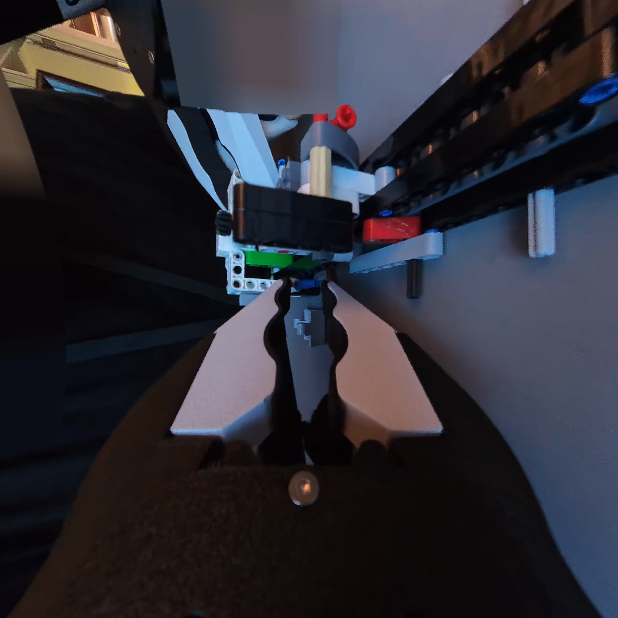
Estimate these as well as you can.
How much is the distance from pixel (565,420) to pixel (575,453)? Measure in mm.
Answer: 7 millimetres.
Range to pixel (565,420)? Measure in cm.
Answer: 6.3 centimetres.
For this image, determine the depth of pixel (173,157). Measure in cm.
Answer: 30.5 centimetres.
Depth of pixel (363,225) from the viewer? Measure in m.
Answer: 0.102 metres.
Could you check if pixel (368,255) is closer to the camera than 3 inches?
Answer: No.
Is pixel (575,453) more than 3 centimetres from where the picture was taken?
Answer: Yes.
